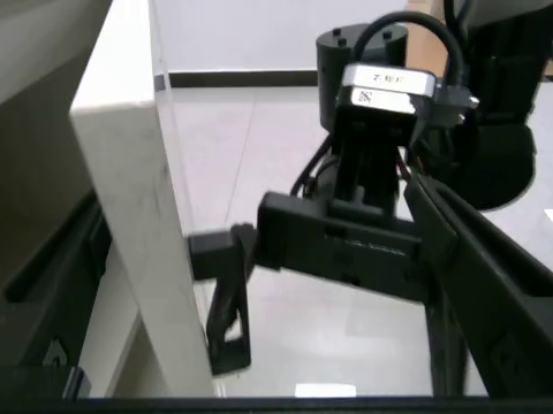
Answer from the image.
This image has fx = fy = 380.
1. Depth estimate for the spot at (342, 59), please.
About 244 mm.
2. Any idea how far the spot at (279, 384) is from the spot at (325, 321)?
About 169 mm.
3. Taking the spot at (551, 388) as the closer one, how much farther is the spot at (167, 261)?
About 35 mm.
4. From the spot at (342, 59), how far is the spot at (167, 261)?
About 187 mm.
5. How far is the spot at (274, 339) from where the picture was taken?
About 829 mm.
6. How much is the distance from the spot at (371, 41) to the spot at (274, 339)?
About 712 mm.
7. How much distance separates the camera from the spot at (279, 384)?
About 764 mm.
